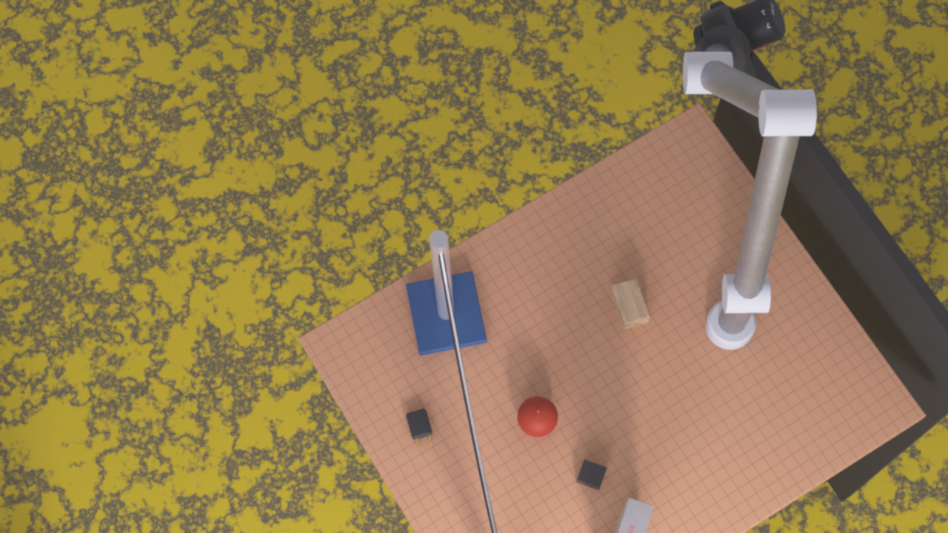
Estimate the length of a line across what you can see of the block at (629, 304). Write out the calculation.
Real span ≈ 7.0 cm
Endpoints: (622, 282), (637, 325)
Apparent span = sqrt((637 - 622)^2 + (325 - 282)^2) = 46 px
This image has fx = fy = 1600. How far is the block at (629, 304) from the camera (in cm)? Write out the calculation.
Distance = focal length * real span / apparent span = 1600 * 7.0 / 46 = 243.5 cm
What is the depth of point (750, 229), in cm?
215.9
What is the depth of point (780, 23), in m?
2.340
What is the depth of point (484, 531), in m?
2.381
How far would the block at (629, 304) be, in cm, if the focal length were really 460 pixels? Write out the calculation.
Distance = focal length * real span / apparent span = 460 * 7.0 / 46 = 70.0 cm
